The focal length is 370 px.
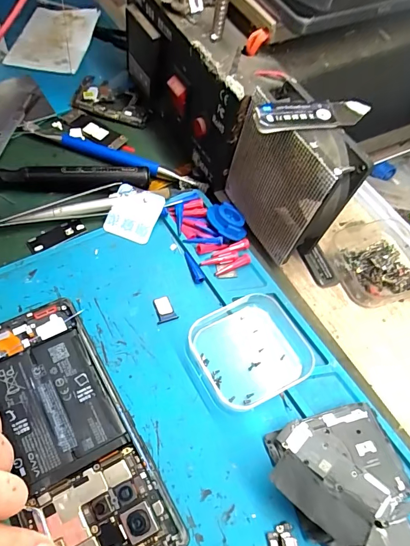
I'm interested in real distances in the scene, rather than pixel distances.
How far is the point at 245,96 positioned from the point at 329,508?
0.236m

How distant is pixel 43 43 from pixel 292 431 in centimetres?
42.0

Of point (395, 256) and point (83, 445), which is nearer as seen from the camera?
point (83, 445)

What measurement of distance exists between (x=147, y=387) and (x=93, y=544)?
0.292 ft

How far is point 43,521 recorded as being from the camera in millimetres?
160

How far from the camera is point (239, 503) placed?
18.7 cm

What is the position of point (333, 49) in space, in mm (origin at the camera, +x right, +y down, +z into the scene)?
(81, -142, 281)

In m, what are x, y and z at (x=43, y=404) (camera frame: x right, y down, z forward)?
(-0.094, 0.076, 0.192)

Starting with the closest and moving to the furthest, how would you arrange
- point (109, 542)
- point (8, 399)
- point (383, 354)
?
point (109, 542)
point (8, 399)
point (383, 354)

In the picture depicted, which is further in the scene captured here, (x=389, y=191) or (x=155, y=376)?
(x=389, y=191)

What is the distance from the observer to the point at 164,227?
286mm

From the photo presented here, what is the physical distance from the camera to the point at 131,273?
260 millimetres

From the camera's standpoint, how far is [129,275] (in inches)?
10.17

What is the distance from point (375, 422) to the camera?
0.216 meters

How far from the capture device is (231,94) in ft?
0.808

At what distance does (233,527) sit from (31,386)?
0.455 feet

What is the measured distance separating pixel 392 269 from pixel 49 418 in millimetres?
250

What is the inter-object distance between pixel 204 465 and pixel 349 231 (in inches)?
8.46

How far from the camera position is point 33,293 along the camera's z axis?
0.787ft

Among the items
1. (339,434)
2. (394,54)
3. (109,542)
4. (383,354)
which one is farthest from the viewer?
(394,54)

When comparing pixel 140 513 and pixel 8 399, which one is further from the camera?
pixel 8 399

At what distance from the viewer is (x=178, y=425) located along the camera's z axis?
20.6cm

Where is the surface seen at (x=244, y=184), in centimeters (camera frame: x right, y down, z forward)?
(2.6, -6.1, 28.4)
